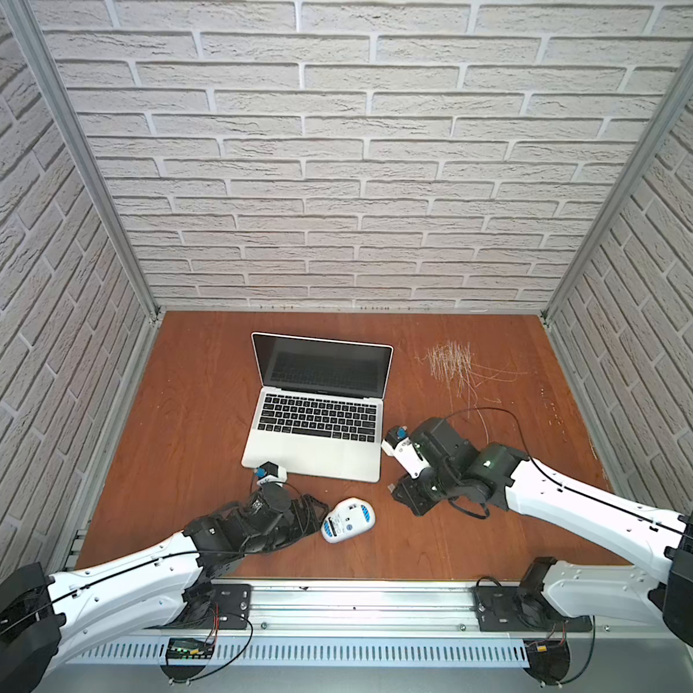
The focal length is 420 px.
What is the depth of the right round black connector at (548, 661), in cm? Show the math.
Real size ≈ 7.4 cm
Opposite edges: (527, 661), (570, 661)
Apparent size = 570 - 527 = 43 px
Depth = focal length × real size / apparent size = 420 × 7.4 / 43 = 72.3 cm
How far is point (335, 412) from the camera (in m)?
1.007
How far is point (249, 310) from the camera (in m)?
1.261
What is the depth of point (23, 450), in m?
0.751
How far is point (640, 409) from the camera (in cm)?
91.0
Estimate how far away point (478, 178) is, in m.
0.955
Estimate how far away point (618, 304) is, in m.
0.985
